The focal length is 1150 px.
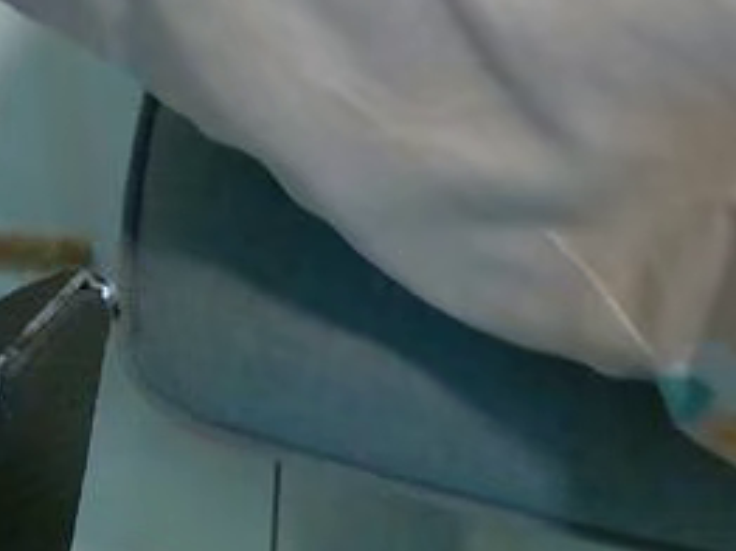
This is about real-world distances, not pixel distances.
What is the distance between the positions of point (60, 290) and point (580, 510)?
0.260 meters

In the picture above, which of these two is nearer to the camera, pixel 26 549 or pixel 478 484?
pixel 26 549

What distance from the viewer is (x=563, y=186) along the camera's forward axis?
24.4 centimetres

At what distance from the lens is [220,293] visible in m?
0.346

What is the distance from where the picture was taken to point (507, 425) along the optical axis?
33.5cm

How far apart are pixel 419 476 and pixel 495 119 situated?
0.147 metres

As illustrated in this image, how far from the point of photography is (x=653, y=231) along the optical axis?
0.251 metres

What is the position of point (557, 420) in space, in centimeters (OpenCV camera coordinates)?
(5.5, 4.1, 33.4)

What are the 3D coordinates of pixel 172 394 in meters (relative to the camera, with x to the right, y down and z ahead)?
(-0.059, 0.036, 0.353)

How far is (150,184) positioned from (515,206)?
0.148 metres

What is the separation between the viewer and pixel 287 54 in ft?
0.761

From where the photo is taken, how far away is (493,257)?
267 millimetres

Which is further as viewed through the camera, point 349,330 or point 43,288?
point 349,330

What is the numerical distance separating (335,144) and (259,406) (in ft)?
0.403

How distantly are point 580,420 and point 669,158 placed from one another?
0.394 feet

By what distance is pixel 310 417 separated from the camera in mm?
344

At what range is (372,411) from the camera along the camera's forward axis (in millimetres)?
339

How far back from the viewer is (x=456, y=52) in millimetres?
222

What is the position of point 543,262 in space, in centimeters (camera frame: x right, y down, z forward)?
(4.1, -0.3, 26.5)

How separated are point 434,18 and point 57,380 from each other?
0.455ft
